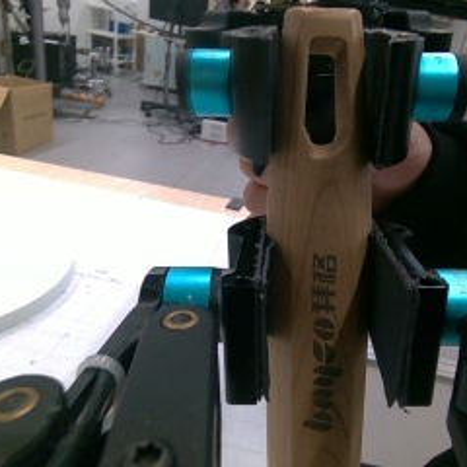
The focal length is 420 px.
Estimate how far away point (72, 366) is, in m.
0.28
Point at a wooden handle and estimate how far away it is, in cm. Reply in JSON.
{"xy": [318, 226], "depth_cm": 8.5}
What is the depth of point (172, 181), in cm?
250.7
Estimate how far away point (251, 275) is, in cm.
7.7
